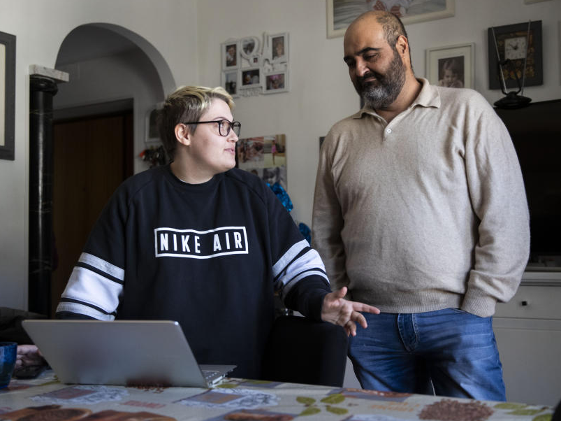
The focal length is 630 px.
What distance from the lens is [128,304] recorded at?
62.7 inches

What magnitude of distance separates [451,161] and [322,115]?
8.12ft

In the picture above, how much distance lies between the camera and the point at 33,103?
3.55 meters

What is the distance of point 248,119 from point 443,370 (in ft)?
10.1

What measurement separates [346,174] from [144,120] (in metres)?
3.50

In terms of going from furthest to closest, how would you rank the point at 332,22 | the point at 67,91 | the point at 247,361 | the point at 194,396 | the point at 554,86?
the point at 67,91
the point at 332,22
the point at 554,86
the point at 247,361
the point at 194,396

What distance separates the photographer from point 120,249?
5.23 feet

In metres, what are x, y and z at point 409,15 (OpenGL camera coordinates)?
(0.80, 1.21, -3.88)

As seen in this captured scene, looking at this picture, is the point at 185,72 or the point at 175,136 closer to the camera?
the point at 175,136

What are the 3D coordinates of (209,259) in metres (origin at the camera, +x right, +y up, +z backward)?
(-0.18, -0.13, -1.61)

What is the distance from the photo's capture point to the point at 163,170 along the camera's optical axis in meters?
1.77

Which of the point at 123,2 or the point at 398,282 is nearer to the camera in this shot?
the point at 398,282

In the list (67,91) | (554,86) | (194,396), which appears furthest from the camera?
(67,91)

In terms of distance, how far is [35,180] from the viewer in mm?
3536

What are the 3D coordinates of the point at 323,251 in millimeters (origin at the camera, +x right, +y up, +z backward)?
(141, -133, -2047)

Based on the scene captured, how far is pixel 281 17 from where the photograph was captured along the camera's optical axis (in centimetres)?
440

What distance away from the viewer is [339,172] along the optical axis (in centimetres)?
198

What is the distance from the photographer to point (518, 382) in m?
3.12

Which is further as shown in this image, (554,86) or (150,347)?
(554,86)

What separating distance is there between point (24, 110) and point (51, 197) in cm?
51

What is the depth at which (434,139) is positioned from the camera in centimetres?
180

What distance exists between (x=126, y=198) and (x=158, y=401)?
70 cm

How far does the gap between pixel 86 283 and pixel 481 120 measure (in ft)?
3.75
